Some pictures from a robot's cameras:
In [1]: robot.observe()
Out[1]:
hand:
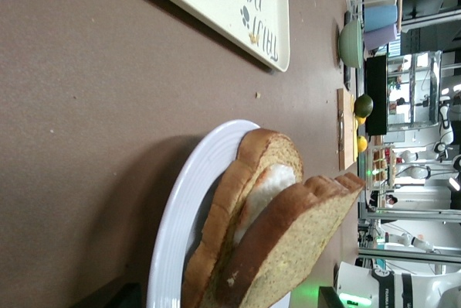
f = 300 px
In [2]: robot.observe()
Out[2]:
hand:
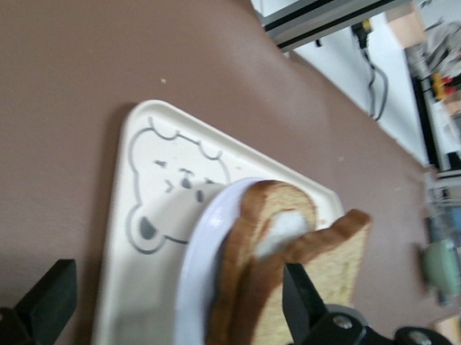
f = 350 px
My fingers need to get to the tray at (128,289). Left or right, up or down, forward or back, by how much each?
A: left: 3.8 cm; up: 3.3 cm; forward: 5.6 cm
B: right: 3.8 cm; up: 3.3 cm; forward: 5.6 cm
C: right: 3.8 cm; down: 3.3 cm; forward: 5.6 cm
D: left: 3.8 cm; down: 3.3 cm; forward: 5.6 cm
D
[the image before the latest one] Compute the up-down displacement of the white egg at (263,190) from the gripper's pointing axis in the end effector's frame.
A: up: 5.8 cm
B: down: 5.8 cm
A
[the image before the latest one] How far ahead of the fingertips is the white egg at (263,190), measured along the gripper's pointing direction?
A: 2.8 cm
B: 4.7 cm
B
